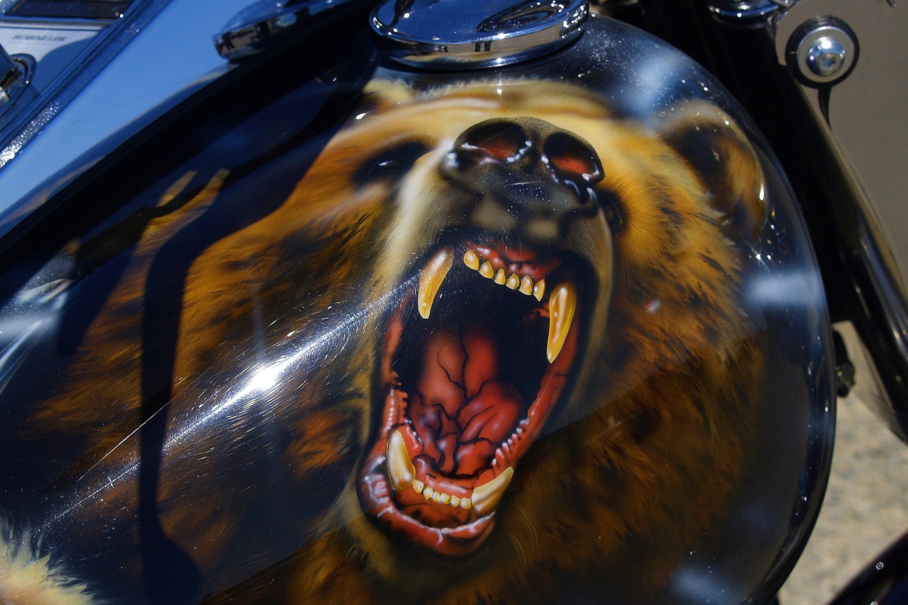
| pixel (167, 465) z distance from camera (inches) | 14.7 |
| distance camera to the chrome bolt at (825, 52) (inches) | 19.4 |
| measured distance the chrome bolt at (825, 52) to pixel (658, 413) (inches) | 7.2 |
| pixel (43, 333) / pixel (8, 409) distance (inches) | 1.1 |
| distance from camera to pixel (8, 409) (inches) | 15.1 |
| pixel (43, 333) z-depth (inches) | 15.6 |
